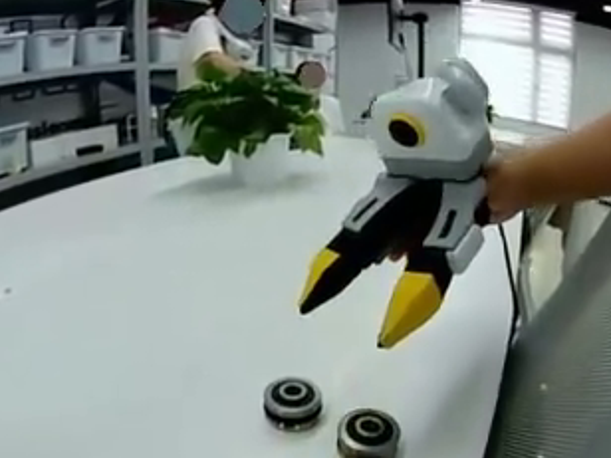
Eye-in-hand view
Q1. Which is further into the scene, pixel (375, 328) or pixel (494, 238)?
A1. pixel (494, 238)

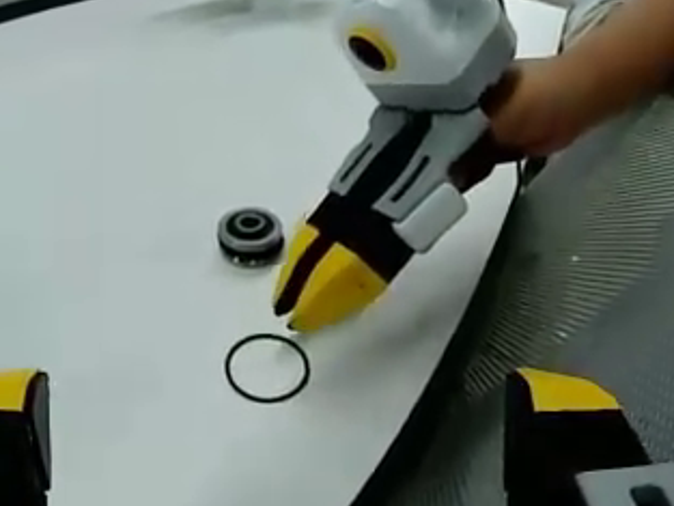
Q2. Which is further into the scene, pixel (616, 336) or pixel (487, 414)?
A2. pixel (487, 414)

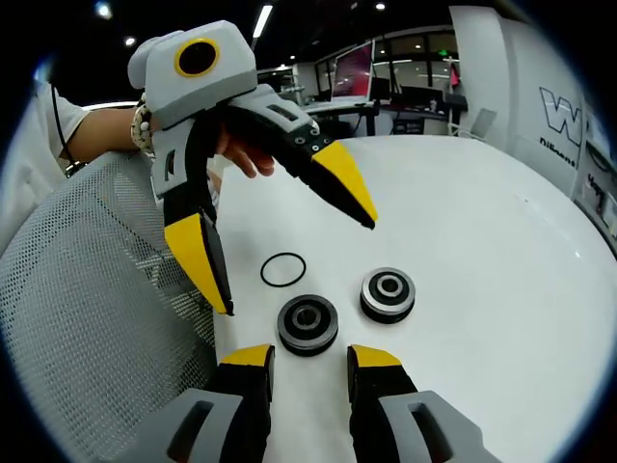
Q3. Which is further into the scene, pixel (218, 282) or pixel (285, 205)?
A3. pixel (285, 205)

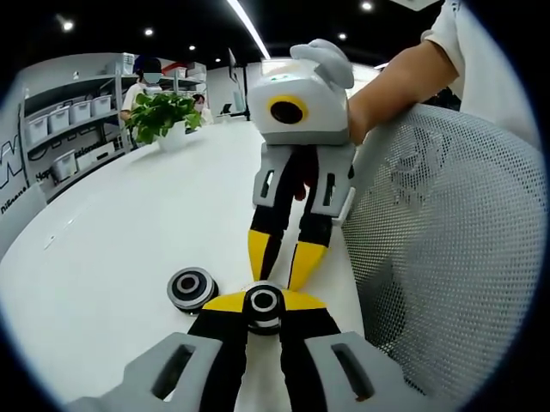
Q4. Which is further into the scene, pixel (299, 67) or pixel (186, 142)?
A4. pixel (186, 142)

